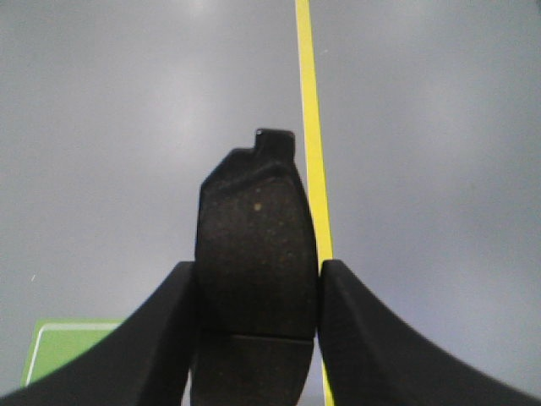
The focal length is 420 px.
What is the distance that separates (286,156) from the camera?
123mm

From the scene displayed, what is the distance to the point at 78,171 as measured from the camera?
1.077m

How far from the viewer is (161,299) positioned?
0.098m

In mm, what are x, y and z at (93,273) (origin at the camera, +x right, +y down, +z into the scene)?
(-425, 224, 1070)

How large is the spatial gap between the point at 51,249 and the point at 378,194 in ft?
2.778

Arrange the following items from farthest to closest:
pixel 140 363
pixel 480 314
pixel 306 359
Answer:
pixel 480 314, pixel 306 359, pixel 140 363

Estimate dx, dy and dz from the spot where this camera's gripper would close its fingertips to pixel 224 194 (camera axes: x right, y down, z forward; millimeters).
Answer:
(-11, -27, 1)

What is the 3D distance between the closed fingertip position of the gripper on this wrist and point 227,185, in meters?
0.032

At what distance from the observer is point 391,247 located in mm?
1061

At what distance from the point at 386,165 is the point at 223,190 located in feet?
3.327

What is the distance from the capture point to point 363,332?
0.269 ft

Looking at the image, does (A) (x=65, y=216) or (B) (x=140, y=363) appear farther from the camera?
(A) (x=65, y=216)

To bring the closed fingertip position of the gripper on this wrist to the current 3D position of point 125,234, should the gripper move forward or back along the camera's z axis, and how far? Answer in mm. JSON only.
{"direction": "forward", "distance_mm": 956}

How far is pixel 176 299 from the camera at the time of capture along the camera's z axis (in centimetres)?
9.7

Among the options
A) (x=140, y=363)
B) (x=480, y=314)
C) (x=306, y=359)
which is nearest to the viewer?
(x=140, y=363)

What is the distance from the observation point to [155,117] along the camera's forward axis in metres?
1.077

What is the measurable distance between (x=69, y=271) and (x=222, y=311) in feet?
3.551

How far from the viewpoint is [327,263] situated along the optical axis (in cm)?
11.9

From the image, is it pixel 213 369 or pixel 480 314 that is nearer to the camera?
pixel 213 369

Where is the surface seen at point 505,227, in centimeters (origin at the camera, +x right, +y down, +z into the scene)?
(61.5, 10.7, 106.2)

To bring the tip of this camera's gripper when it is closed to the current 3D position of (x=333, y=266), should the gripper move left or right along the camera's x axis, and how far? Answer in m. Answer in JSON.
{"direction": "right", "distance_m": 0.020}

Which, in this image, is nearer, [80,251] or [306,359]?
[306,359]

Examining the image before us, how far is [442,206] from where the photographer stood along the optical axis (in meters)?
1.068

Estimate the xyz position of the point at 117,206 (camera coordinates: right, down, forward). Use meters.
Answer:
(-0.367, 0.055, 1.078)

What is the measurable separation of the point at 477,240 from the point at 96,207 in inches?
38.05

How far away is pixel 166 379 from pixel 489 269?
114.5cm

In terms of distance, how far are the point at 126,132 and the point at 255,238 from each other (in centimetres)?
103.1
